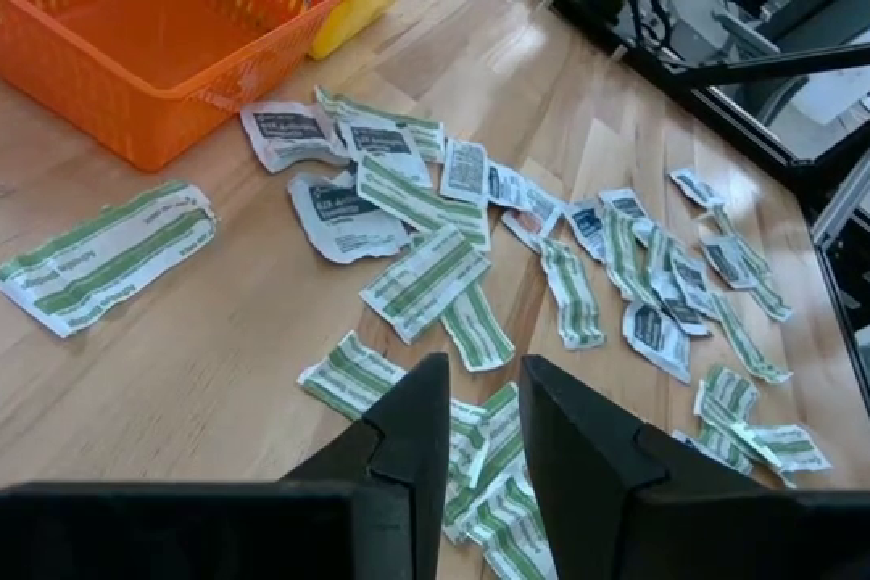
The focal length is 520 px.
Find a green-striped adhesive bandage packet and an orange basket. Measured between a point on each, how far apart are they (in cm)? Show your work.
Green-striped adhesive bandage packet: pixel (84, 273), depth ≈ 19.7 cm
Orange basket: pixel (152, 97), depth ≈ 18.5 cm
Difference in the image plane ≈ 7.0 cm
Depth difference = 19.7 − 18.5 = 1.2 cm
Straight-line distance = √(difference in the image plane² + depth difference²) = √(7.0² + 1.2²) = 7.1 cm
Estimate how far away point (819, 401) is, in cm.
41.2
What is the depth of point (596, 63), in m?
0.61
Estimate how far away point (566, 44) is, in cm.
60.3
